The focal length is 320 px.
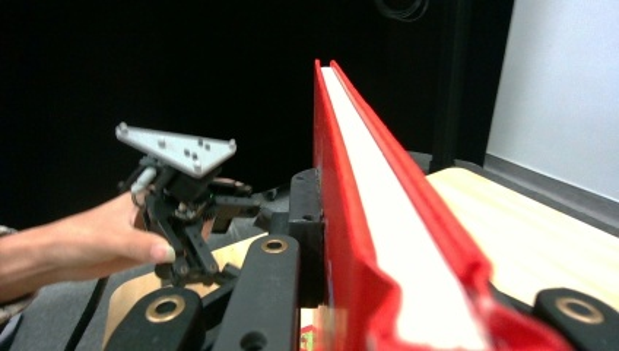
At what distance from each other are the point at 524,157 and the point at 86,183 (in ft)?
6.291

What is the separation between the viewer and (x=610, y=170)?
1.239m

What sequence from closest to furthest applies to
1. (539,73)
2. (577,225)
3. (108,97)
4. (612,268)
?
(612,268) < (577,225) < (108,97) < (539,73)

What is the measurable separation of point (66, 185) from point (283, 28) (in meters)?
0.979

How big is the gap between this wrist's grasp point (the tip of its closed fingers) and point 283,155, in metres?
1.416

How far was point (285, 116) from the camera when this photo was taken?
1.412 meters

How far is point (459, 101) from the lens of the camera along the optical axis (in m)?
1.440

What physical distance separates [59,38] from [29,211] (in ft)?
1.965

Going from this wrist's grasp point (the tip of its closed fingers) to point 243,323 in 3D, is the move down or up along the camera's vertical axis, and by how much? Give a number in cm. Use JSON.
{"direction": "down", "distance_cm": 2.0}

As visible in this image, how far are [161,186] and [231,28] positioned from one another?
1062 millimetres

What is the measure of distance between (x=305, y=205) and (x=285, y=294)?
0.135 feet

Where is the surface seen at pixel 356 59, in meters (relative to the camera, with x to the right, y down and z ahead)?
(0.221, -0.528, 1.439)

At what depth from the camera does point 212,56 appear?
115.7cm

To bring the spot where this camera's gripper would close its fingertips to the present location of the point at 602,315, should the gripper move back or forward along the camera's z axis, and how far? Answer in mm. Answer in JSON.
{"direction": "back", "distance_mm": 54}

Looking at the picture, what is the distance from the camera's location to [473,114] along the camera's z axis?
1.431 m

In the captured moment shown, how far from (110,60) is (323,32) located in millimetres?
793

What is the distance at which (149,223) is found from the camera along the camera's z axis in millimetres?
253

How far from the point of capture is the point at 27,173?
104.3cm

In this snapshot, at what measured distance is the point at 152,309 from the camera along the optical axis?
63mm

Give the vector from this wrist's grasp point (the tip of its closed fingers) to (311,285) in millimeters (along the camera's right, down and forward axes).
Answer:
(-8, 26, -18)

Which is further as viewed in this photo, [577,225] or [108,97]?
[108,97]

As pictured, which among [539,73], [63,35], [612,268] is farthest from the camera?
[539,73]

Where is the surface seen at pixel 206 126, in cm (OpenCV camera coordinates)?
(-40.7, -19.6, 126.7)

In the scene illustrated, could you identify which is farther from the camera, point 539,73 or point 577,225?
point 539,73

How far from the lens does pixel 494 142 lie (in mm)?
1685

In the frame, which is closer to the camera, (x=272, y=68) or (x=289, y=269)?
(x=289, y=269)

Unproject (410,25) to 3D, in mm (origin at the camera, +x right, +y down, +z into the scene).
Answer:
(467, -681, 1434)
